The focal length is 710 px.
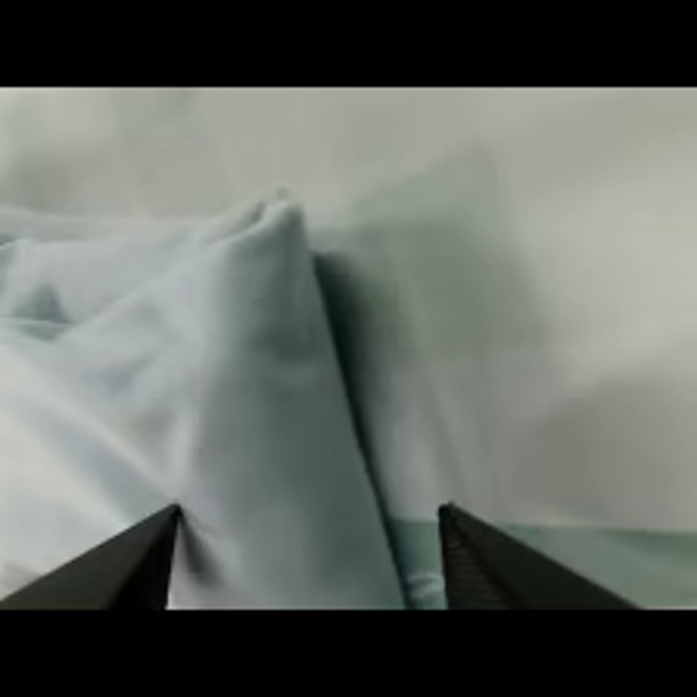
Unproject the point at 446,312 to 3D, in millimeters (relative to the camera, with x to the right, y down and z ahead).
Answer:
(30, -16, 149)

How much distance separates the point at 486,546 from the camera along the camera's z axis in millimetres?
162

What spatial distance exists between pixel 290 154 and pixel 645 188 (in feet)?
0.265

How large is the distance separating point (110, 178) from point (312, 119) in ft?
0.299

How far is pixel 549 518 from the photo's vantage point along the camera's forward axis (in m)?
0.148

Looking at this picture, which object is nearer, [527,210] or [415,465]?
[527,210]

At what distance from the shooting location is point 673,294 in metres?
0.113

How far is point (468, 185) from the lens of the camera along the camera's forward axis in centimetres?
13.5

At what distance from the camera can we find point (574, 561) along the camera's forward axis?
5.81 inches

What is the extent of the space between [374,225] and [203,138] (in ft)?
0.195

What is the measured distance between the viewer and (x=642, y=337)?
0.119 metres

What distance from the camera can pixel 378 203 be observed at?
152 millimetres

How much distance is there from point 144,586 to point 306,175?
10.2 centimetres

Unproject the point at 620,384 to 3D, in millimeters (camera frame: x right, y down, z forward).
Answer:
(56, -1, 125)

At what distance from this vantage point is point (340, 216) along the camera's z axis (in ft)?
0.527

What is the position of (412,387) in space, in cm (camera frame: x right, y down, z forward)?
(2.5, 0.0, 16.3)

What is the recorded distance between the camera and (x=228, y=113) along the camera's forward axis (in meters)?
0.175

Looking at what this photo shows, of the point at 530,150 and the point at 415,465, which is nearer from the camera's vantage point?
the point at 530,150

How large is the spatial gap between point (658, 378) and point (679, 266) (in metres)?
0.019

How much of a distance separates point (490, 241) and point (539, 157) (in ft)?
0.061

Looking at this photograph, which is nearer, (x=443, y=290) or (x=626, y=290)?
(x=626, y=290)
